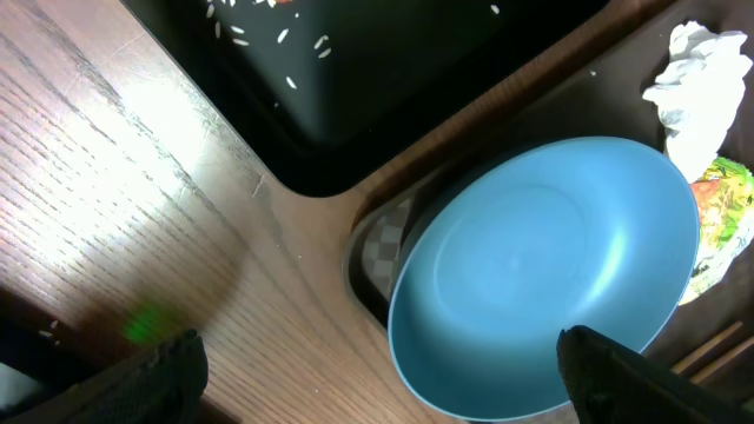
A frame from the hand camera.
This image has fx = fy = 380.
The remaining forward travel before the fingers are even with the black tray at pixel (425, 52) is 0.147 m.
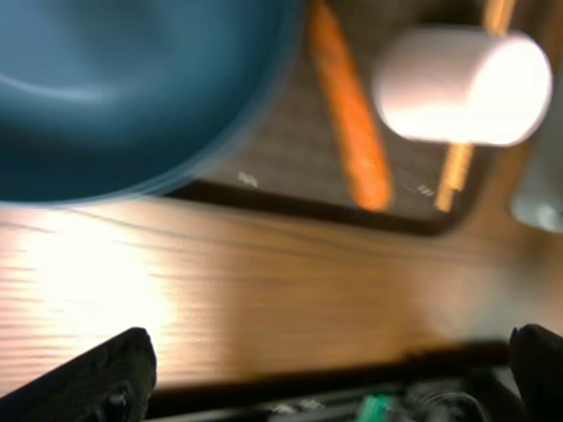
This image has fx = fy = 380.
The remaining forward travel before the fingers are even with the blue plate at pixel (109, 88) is 0.124 m.
